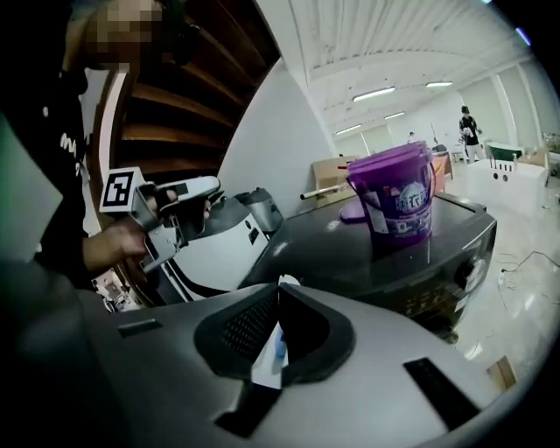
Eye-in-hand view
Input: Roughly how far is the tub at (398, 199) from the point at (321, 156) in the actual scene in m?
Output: 1.45 meters.
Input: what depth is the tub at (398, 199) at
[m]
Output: 0.17 meters.
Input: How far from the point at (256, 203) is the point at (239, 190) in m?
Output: 0.70 meters.
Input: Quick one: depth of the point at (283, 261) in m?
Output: 0.35 meters.
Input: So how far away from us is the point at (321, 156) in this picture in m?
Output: 1.40 meters.
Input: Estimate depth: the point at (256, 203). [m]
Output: 1.15 meters.
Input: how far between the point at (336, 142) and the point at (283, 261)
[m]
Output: 6.42 meters.
